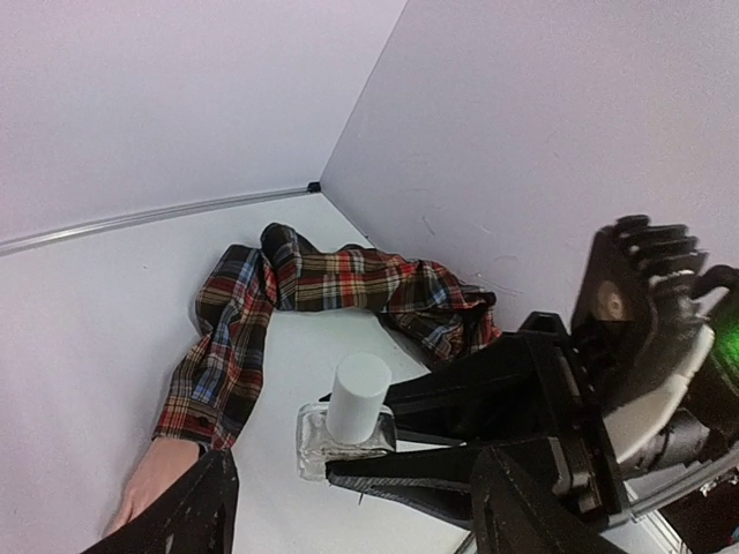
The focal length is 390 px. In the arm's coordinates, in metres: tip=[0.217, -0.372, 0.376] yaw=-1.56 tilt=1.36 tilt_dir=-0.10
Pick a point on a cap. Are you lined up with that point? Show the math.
Cap: at (357, 397)
Going straight down, the gripper lands: below the picture
Error right in the picture ≈ -0.004 m
Error up in the picture ≈ 0.019 m
Picture right, in the arm's axes = (cos(yaw), sin(yaw)) = (cos(-1.56), sin(-1.56)) = (0.011, -1.000)
Picture up, in the arm's axes = (-sin(yaw), cos(yaw)) = (1.000, 0.011)
Move = error right × picture right + error up × picture up = -0.004 × (0.011, -1.000) + 0.019 × (1.000, 0.011) = (0.019, 0.004) m
New position = tip + move = (0.217, -0.372) + (0.019, 0.004) = (0.236, -0.368) m
Distance to move = √(0.019² + 0.004²) = 0.019 m
Lined up (within 0.02 m)? 0.019 < 0.02, so yes
